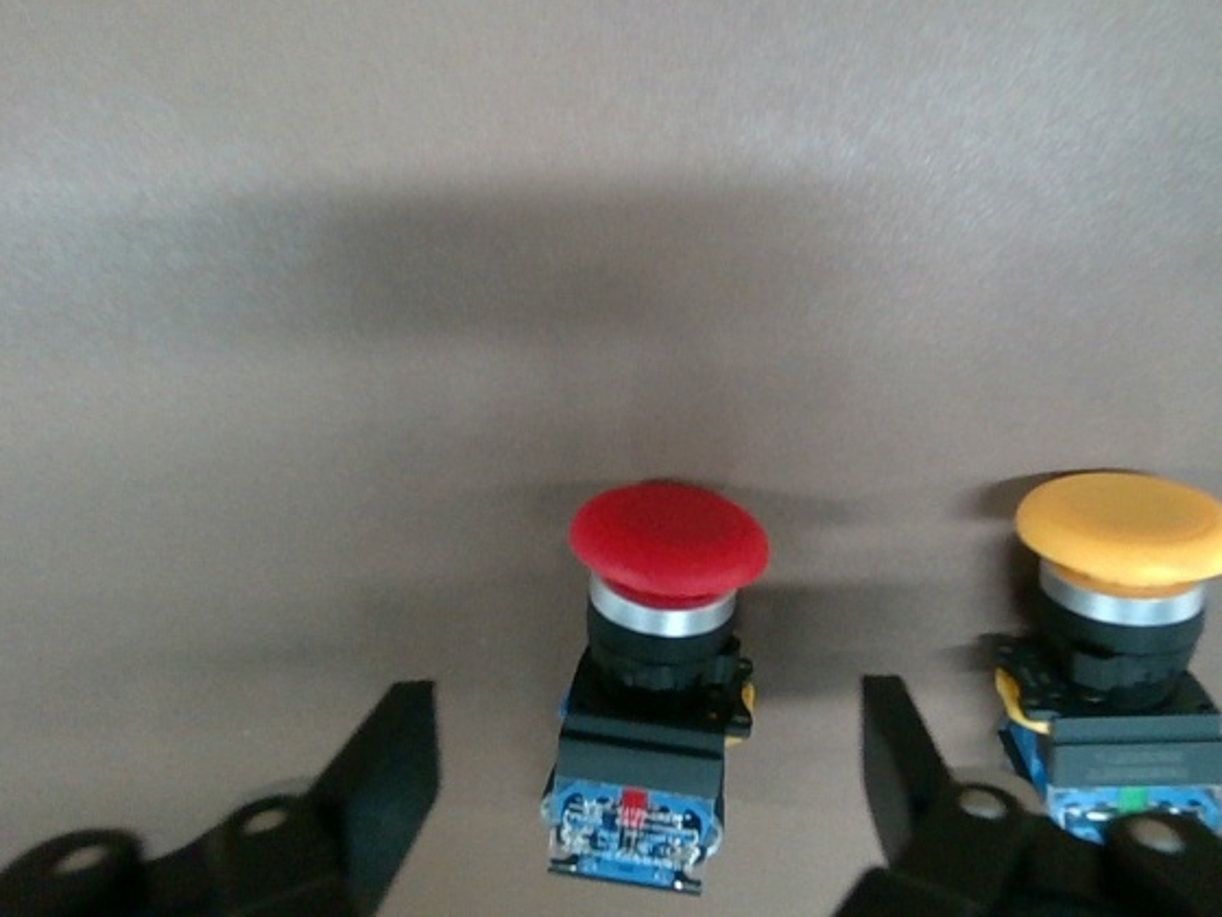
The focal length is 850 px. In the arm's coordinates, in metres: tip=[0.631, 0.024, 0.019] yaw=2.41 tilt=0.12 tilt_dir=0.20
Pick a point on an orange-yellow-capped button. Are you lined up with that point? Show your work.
Orange-yellow-capped button: at (1131, 533)
Going straight down, the gripper lands at: (647, 703)
Offset right in the image ≈ 0.088 m
Offset up in the image ≈ 0.037 m
Image right, in the arm's axes = (cos(yaw), sin(yaw)) = (cos(2.41), sin(2.41)) = (-0.744, 0.668)
Image up, in the arm's axes = (-sin(yaw), cos(yaw)) = (-0.668, -0.744)
Move = offset right × image right + offset up × image up = 0.088 × (-0.744, 0.668) + 0.037 × (-0.668, -0.744) = (-0.090, 0.031) m
Target = tip + move = (0.631, 0.024) + (-0.090, 0.031) = (0.541, 0.055) m
Length of the move = √((-0.090)² + 0.031²) = 0.095 m
Lined up (within 0.02 m)? 0.095 ≥ 0.02, so no
